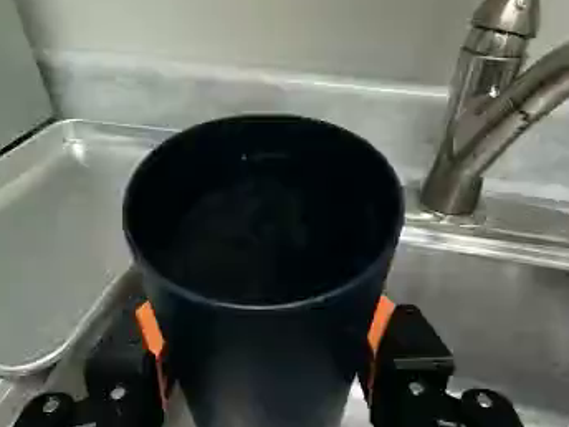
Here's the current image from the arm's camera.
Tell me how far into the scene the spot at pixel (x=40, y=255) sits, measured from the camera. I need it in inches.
13.7 inches
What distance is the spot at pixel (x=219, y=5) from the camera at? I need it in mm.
442 millimetres
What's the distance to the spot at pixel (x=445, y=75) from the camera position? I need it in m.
0.436 metres
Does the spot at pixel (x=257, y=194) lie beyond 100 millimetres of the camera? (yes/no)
yes
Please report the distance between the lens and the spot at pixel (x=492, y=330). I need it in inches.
16.1 inches
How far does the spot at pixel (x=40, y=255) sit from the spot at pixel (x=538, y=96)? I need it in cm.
40.6 centimetres
